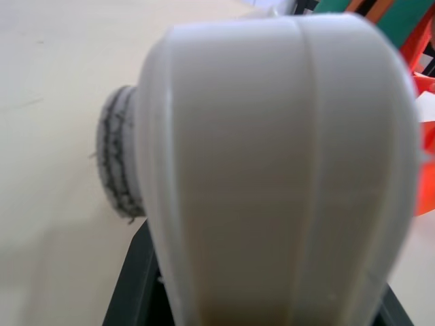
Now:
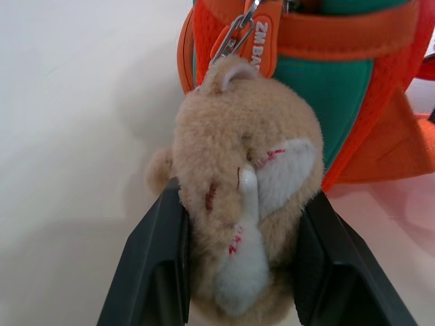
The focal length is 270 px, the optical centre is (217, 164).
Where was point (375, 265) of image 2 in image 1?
on the gripper
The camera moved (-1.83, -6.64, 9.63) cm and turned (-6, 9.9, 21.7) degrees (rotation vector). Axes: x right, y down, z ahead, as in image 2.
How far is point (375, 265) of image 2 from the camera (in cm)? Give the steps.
In image 1: it moves with the camera, so can't triangulate
Depth by eye ≈ 6.2 cm
